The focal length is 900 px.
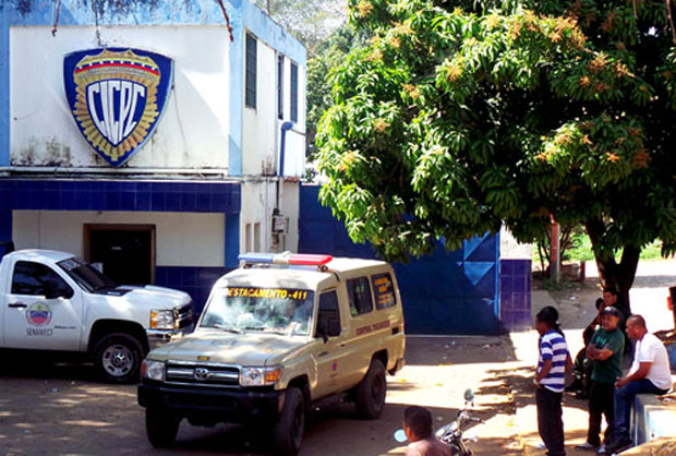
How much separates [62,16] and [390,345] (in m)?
8.95

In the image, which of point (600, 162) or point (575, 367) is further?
point (575, 367)

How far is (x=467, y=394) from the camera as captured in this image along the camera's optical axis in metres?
6.66

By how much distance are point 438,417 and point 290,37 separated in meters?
12.6

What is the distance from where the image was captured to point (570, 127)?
10.8 meters

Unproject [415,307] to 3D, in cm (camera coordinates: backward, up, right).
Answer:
(-1898, -166, 164)

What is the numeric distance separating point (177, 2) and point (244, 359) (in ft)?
30.2

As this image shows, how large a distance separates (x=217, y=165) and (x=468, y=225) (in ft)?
20.0

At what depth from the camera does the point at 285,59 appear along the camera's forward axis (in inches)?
844

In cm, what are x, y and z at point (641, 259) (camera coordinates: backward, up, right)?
(-3388, -117, 1141)

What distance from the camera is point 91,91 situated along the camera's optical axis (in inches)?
652

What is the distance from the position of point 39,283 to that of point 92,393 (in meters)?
1.99

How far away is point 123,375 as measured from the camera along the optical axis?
44.8 ft

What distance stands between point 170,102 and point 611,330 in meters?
9.95

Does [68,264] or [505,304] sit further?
[505,304]

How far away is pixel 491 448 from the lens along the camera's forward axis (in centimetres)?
1037

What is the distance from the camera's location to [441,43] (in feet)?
38.8

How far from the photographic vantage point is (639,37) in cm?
1193

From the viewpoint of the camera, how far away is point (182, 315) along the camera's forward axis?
545 inches

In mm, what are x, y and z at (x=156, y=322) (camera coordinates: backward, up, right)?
(-13570, -1420, -2733)

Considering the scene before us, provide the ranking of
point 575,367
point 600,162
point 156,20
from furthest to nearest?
point 156,20, point 575,367, point 600,162

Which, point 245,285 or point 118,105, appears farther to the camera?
point 118,105

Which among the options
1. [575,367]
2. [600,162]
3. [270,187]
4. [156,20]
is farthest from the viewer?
[270,187]
